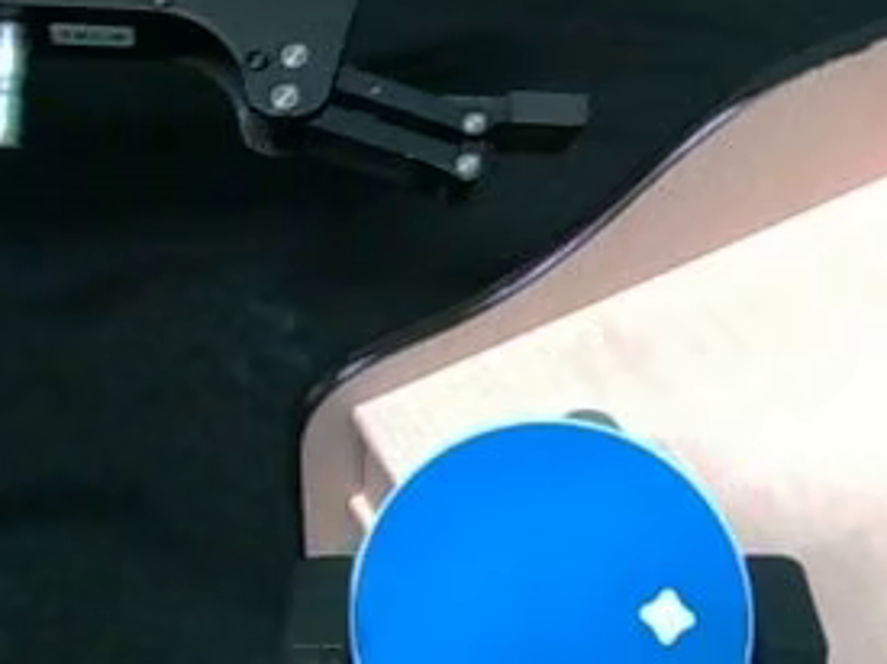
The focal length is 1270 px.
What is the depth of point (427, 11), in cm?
49.1
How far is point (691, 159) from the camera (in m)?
0.27
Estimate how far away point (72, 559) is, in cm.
32.7
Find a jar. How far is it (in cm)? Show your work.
Location: (556, 617)
Edges: (353, 655), (752, 632)
Size in the image = √((752 − 353)² + (655 − 632)²) = 400 px
Actual size ≈ 4.6 cm
Depth = focal length × actual size ÷ size in the image = 1270 × 4.6 ÷ 400 = 14.6 cm
